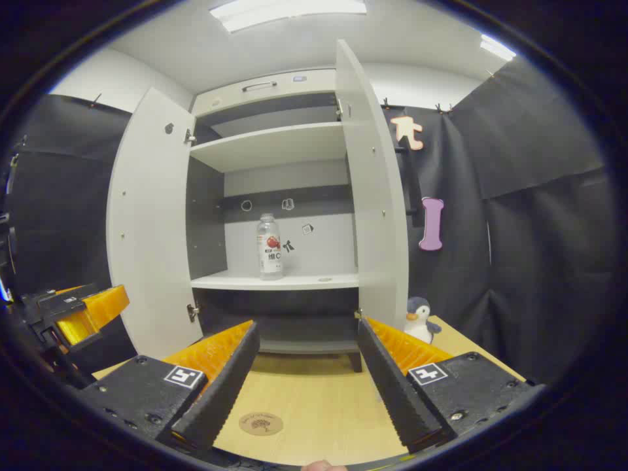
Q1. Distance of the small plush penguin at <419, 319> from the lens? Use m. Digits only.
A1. 0.575

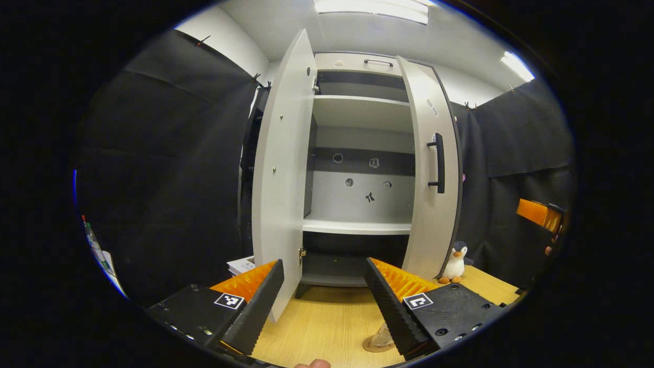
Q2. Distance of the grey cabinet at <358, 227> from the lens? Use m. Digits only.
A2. 0.462

